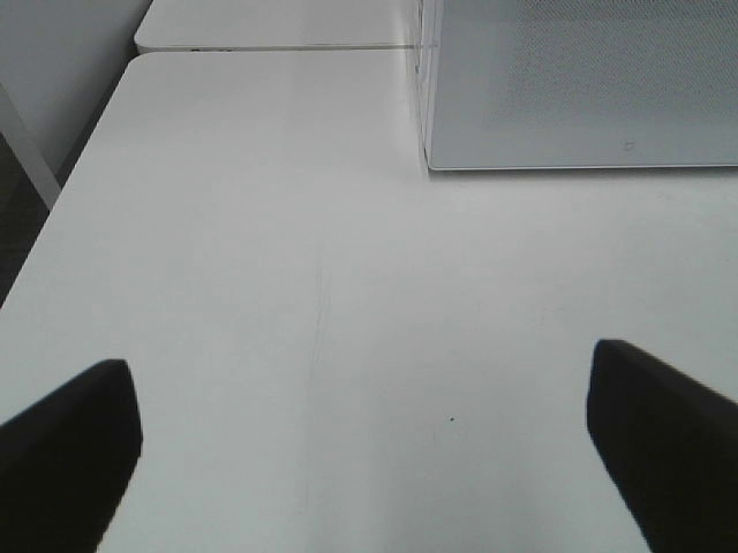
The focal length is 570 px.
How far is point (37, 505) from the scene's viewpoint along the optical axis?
86mm

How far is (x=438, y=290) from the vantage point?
451 millimetres

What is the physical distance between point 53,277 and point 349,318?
24.9cm

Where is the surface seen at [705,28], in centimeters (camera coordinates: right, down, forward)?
(24.7, -16.3, 42.0)

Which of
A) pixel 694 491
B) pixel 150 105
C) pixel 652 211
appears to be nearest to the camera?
pixel 694 491

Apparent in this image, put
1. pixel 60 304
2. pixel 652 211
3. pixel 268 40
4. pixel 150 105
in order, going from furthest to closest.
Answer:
pixel 268 40 > pixel 150 105 > pixel 652 211 > pixel 60 304

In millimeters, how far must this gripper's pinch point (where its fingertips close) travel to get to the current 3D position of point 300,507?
259

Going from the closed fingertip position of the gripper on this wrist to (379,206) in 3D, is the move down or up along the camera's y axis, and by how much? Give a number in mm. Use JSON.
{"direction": "up", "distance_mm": 72}

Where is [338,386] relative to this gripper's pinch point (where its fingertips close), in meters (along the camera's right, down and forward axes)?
(-0.020, 0.063, 0.277)

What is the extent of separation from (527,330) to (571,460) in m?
0.098

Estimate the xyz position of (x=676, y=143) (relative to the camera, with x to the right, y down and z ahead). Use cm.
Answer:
(27.0, -9.4, 50.1)

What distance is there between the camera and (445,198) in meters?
0.519

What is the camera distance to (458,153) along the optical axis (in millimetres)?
504

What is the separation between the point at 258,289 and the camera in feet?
1.499

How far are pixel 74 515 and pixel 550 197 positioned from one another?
0.480m

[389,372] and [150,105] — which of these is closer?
[389,372]

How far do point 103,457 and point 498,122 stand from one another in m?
0.432

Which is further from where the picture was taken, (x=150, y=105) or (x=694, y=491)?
(x=150, y=105)

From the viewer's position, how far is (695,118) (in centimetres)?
48.1

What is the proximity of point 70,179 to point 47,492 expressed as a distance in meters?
0.532

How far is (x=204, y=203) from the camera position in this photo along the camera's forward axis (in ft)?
1.726

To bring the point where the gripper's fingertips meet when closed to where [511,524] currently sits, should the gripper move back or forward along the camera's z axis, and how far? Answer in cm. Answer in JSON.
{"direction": "forward", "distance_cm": 21.5}

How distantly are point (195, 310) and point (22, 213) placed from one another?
1.070 ft

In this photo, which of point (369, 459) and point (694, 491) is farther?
point (369, 459)

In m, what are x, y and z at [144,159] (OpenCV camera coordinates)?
(-0.221, -0.092, 0.570)

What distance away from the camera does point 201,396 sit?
396 millimetres

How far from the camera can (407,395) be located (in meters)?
0.392
